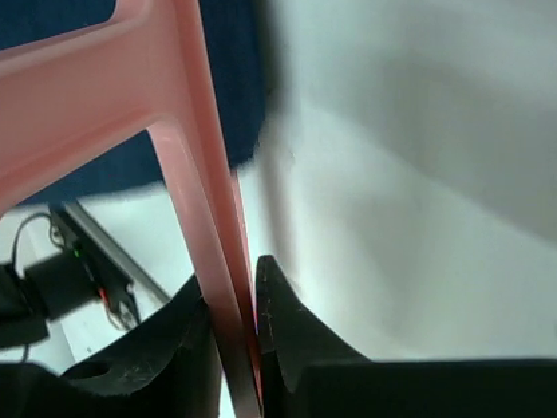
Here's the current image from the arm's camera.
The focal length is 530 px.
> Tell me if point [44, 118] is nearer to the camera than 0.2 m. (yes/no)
yes
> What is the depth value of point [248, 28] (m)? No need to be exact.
0.18 m
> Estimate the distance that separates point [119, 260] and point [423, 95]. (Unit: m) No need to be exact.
0.37 m
